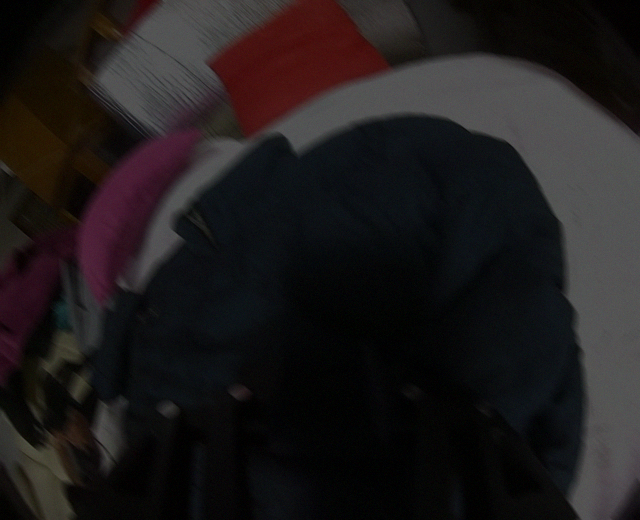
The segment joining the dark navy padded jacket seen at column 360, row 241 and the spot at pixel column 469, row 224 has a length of 6.1 cm.
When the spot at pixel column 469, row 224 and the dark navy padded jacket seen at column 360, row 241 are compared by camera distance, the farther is the dark navy padded jacket seen at column 360, row 241.
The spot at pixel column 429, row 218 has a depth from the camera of 11.4 cm.
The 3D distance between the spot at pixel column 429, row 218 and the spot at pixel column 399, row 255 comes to 2.5 cm.
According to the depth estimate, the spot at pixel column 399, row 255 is 12.0 cm from the camera.
